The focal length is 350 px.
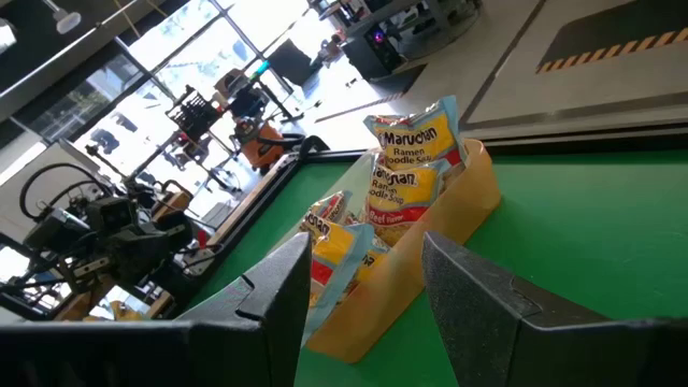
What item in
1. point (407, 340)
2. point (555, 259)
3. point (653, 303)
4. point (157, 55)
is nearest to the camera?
point (653, 303)

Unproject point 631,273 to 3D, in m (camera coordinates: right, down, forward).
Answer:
(0.197, 0.054, 0.235)

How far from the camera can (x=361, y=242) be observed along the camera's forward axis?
0.322 m

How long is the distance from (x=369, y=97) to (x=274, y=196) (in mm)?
3030

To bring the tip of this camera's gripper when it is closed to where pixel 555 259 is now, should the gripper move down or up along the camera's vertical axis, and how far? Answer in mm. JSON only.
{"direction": "down", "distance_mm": 33}

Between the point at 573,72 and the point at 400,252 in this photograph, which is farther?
the point at 573,72

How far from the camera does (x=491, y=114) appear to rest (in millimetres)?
2173

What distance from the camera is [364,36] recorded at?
4.018 meters

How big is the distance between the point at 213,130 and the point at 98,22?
1.648 metres

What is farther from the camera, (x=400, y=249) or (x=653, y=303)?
(x=400, y=249)

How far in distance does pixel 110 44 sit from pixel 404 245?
15.748ft

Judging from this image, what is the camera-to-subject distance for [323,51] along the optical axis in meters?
4.626

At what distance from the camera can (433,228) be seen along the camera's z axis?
341 millimetres

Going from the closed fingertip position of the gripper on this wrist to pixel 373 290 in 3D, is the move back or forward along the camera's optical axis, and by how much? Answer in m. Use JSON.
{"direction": "forward", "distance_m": 0.220}

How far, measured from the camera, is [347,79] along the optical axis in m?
4.483

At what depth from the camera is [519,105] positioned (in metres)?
2.063

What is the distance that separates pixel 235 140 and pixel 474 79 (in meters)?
2.632

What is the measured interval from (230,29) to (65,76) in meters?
1.890

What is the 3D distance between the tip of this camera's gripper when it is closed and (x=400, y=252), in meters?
0.234

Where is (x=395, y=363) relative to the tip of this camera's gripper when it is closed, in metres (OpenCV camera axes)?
(0.035, 0.129, 0.194)

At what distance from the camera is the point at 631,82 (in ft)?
5.422

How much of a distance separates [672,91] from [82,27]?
194.00 inches

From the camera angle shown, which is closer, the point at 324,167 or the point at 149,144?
the point at 324,167

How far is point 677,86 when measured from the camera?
4.858 ft

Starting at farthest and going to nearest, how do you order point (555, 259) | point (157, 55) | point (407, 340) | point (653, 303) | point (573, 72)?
point (157, 55), point (573, 72), point (407, 340), point (555, 259), point (653, 303)

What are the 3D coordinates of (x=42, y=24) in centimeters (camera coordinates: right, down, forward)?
(-308.8, -174.9, 356.6)

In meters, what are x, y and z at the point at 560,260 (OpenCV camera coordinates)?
(0.170, 0.052, 0.270)
